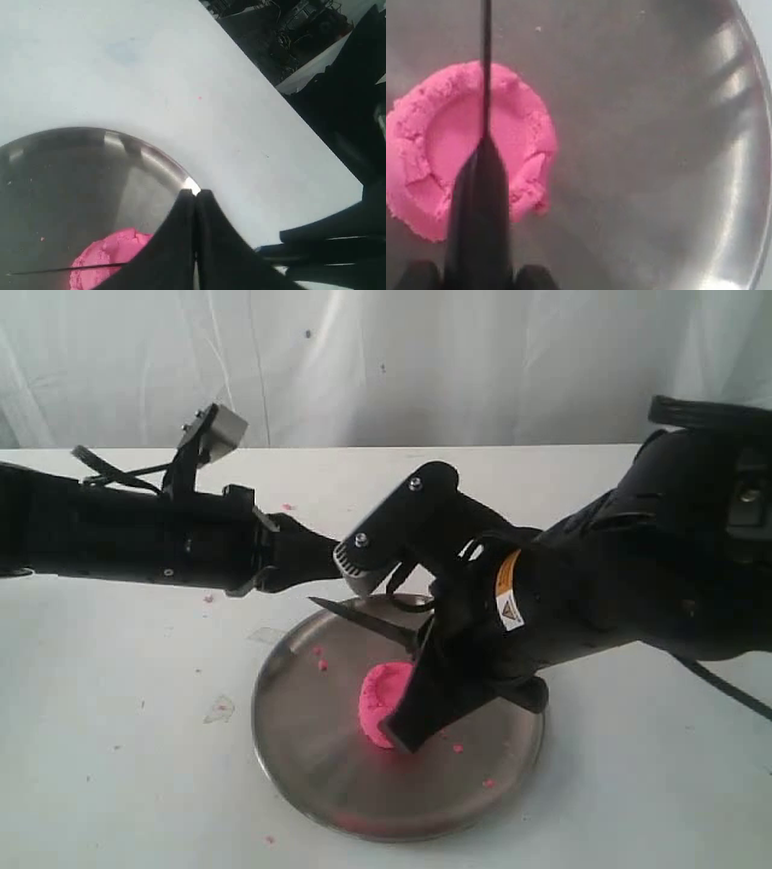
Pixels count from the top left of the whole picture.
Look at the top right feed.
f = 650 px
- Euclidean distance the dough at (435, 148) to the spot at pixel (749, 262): 0.147 meters
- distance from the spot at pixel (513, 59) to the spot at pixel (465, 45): 0.022 meters
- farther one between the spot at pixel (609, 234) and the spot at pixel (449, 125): The spot at pixel (609, 234)
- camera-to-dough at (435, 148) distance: 0.233 meters
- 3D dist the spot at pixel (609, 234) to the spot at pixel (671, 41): 0.094 meters
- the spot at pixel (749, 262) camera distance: 0.294 meters
